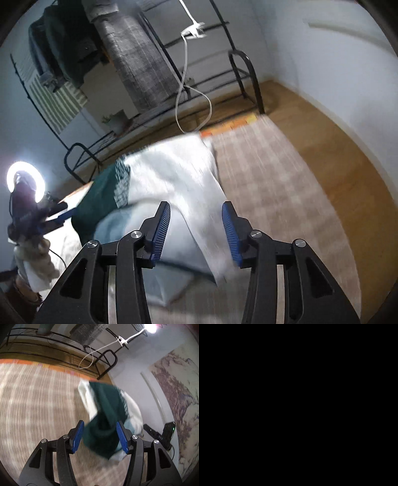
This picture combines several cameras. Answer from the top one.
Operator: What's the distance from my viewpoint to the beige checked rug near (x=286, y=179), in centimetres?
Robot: 17.0 centimetres
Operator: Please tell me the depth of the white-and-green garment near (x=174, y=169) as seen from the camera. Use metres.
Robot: 0.186 metres
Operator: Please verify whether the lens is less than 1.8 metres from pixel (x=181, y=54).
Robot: yes
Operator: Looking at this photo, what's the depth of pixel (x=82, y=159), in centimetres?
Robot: 109.8 centimetres
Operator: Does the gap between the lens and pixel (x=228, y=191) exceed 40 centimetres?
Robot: no
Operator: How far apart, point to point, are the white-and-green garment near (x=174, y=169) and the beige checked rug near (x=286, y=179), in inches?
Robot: 5.6 inches
